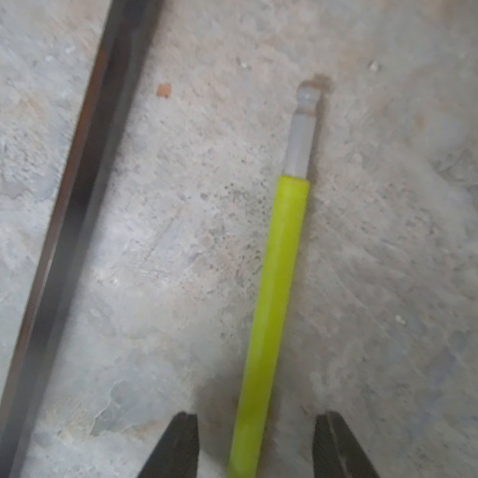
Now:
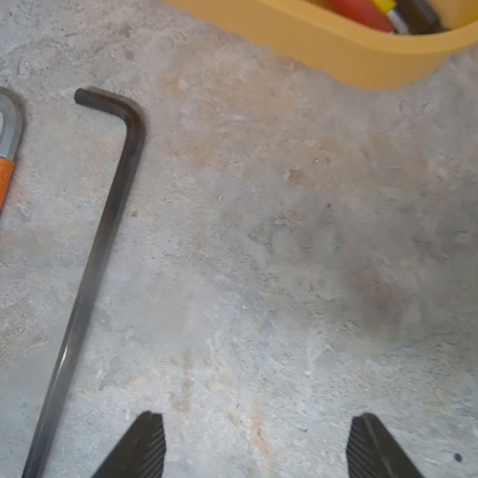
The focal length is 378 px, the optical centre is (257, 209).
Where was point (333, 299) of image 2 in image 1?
out of view
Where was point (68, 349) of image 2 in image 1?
[28, 361]
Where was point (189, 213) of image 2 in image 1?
[294, 100]
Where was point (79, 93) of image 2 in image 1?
out of view
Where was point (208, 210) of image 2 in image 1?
[342, 96]
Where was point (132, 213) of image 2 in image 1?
[157, 89]
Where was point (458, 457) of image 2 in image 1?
out of view
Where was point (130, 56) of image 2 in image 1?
out of view
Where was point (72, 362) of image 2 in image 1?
[38, 382]
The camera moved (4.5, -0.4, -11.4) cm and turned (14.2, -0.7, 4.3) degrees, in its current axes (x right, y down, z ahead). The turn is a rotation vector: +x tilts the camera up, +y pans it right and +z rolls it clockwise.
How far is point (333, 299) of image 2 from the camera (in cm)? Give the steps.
Match in image 1: out of view, so can't triangulate
Depth ≈ 19.1 cm
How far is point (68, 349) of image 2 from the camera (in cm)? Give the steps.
Match in image 1: (28, 361)
Lens distortion: small, but non-square pixels can throw off triangulation
Depth ≈ 20.3 cm
